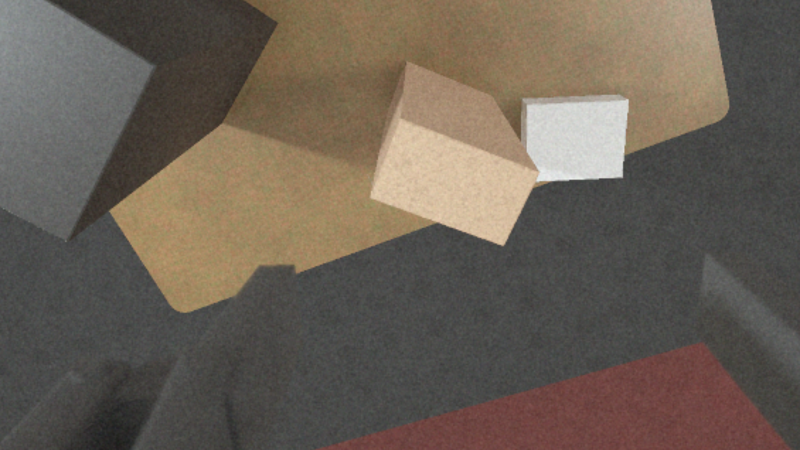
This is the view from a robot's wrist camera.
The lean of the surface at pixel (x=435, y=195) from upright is 90 degrees.
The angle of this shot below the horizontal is 67 degrees.
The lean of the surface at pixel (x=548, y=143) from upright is 90 degrees.
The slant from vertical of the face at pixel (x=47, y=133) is 90 degrees.
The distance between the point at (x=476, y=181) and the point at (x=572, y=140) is 212 mm.
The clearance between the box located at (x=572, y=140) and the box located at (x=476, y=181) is 26 mm.
